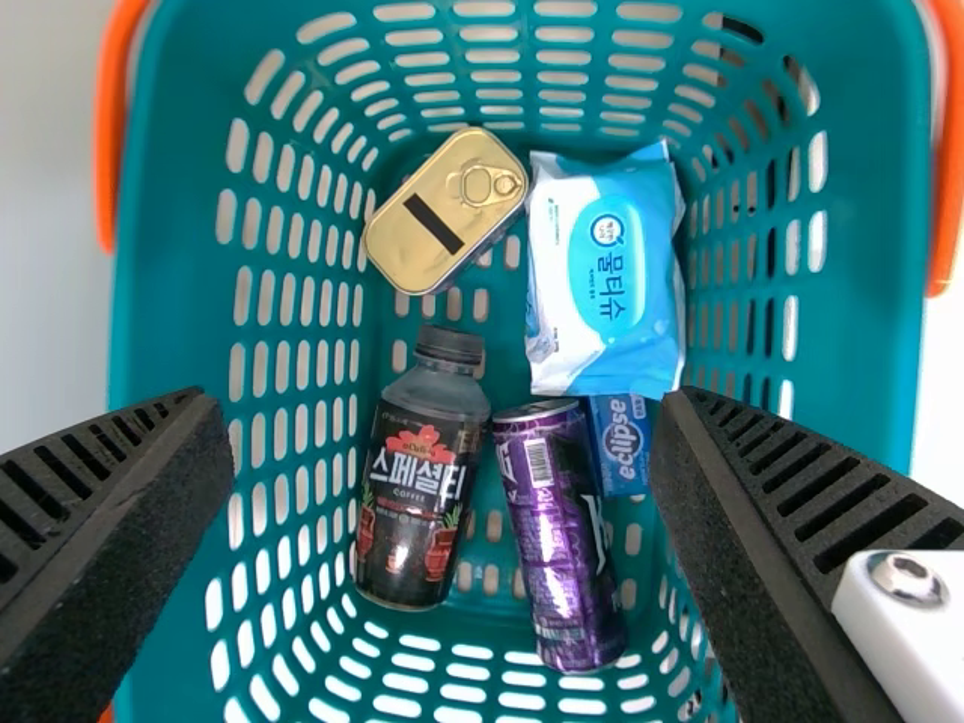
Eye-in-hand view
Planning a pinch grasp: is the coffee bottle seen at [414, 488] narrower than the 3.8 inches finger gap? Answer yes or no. yes
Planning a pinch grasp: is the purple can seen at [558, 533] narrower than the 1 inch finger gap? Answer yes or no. no
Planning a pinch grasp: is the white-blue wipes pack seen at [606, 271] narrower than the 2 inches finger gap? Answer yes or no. no
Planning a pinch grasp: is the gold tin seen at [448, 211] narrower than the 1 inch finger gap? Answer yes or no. no
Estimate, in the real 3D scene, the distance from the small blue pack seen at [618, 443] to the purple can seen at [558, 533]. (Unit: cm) 6.7 centimetres
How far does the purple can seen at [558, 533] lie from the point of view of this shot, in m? 0.331 metres
